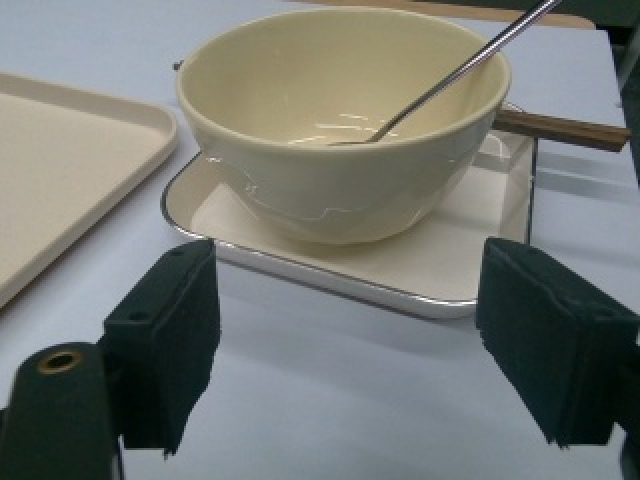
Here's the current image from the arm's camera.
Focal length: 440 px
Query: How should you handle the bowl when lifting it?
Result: Gently, keeping it level
Query: What depth would a depth sensor at the camera report for the cream bowl seen at <343, 121>? In centimetres, please.
Result: 22.3 centimetres
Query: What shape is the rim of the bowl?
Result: Round
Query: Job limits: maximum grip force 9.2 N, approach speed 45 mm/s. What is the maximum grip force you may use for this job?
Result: 9.2 N
Query: Report the depth value at point <271, 271>. In centimetres, please.
Result: 17.0 centimetres
Query: distance from the metal spoon seen at <447, 85> to point <463, 23>? In centimetres, please.
Result: 24.8 centimetres
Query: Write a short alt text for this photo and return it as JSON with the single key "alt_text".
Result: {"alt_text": "A cream bowl with a metal utensil in it sits on a metal-rimmed tray between two dark gripper fingers."}
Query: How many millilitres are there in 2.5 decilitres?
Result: There are 250 millilitres in 2.5 decilitres.
